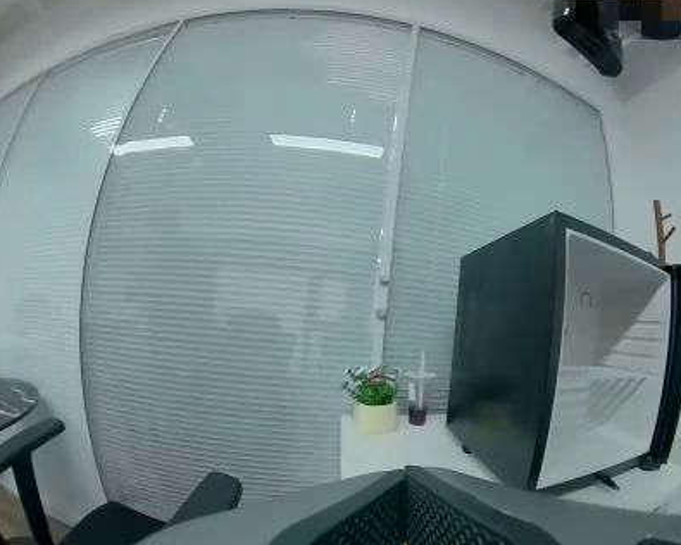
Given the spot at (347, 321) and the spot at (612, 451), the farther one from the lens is the spot at (347, 321).
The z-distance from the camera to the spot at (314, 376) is 0.755 meters.
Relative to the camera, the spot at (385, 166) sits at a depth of 0.870 meters.
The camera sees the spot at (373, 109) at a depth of 0.915 meters.
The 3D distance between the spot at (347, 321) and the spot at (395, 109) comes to 0.781 meters.
